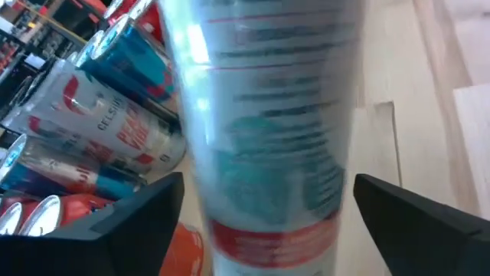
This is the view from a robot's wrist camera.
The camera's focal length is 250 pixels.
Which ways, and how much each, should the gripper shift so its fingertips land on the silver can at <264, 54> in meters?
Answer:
left by 0.006 / up by 0.054 / back by 0.042
